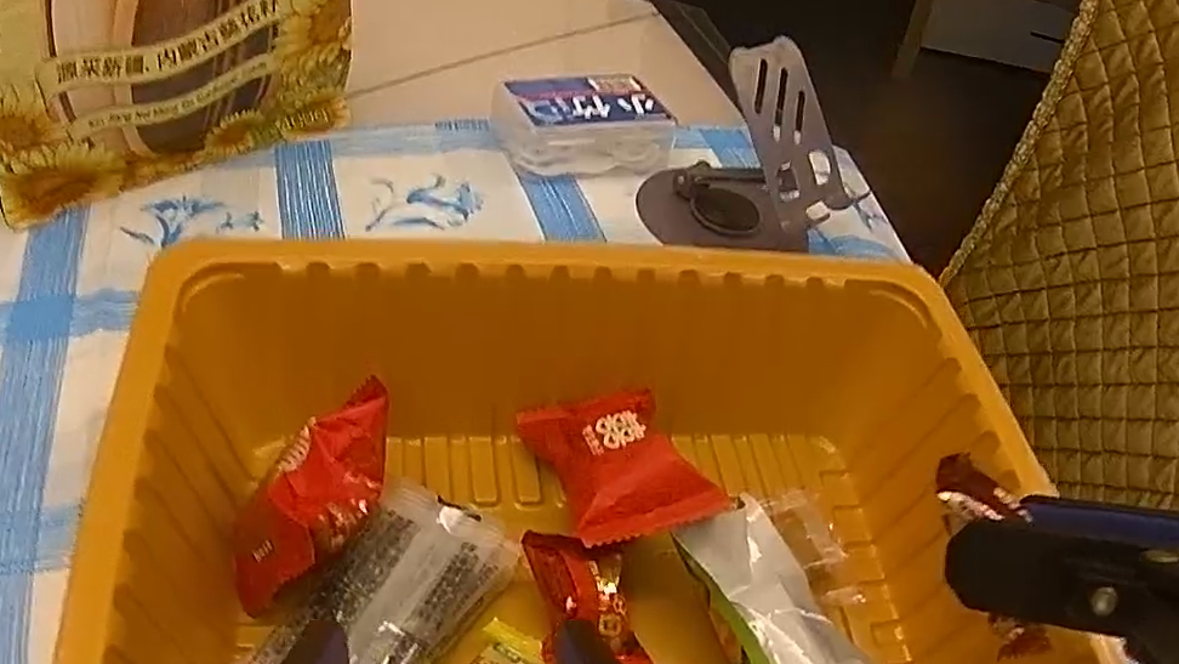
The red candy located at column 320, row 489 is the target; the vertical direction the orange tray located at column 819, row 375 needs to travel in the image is down.
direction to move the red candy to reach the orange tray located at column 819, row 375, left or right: right
